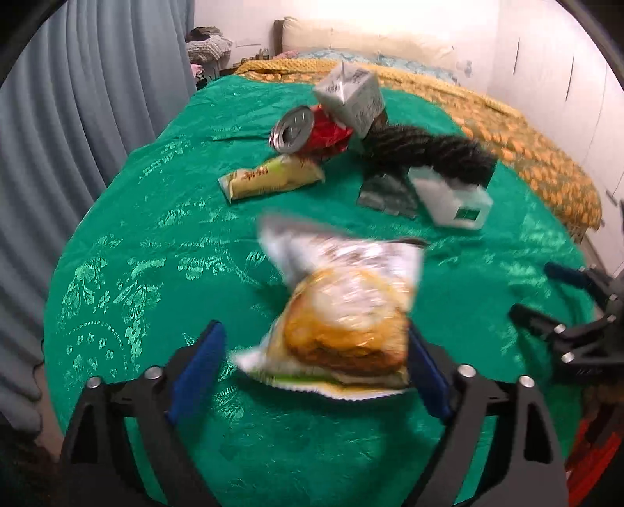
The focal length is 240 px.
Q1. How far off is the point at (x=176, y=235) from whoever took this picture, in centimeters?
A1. I'd say 17.8cm.

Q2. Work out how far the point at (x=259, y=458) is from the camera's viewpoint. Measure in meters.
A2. Maybe 0.084m.

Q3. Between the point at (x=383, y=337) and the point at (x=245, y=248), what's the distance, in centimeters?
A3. Roughly 11.8cm.

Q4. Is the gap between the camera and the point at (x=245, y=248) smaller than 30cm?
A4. yes

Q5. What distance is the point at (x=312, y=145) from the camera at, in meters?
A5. Somewhere near 0.194m.

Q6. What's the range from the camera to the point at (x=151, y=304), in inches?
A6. Estimated at 5.4in.

